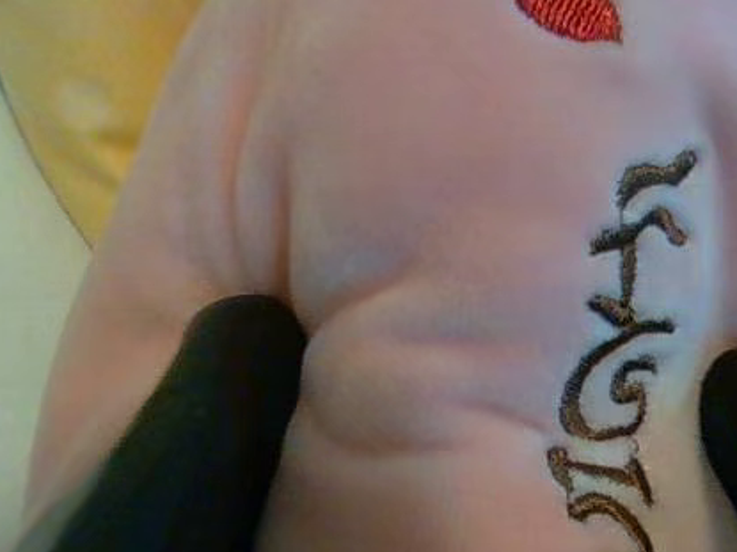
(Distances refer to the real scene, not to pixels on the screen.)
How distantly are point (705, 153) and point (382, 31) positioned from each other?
0.128 feet

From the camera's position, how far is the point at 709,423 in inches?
3.39

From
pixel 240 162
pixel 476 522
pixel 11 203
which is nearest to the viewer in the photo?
pixel 476 522

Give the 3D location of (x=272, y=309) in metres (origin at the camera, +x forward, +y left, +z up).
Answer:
(0.091, 0.012, -0.004)

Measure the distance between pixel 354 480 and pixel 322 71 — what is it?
0.150 ft

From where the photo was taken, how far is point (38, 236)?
0.17 metres

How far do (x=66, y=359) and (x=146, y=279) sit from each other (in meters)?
0.02

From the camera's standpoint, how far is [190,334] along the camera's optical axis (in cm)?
9.3

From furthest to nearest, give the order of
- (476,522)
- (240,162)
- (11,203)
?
(11,203)
(240,162)
(476,522)

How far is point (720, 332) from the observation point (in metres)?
0.09

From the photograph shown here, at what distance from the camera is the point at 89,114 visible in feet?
0.52

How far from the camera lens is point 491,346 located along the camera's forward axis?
7.7 cm

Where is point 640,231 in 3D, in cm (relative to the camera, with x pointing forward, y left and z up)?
(7.9, -3.0, 0.5)

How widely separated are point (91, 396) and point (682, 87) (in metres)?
0.09

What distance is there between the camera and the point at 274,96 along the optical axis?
0.09 meters

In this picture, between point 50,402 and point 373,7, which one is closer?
point 373,7

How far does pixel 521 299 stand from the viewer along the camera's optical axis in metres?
0.08

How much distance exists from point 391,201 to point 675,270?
3.4 cm

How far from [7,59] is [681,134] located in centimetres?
13.9

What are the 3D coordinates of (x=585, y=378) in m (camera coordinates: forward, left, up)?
(0.079, -0.024, -0.012)

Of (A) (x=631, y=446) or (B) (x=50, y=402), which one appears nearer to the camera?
(A) (x=631, y=446)

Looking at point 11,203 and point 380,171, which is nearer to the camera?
point 380,171

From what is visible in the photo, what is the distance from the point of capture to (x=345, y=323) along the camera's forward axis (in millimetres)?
82
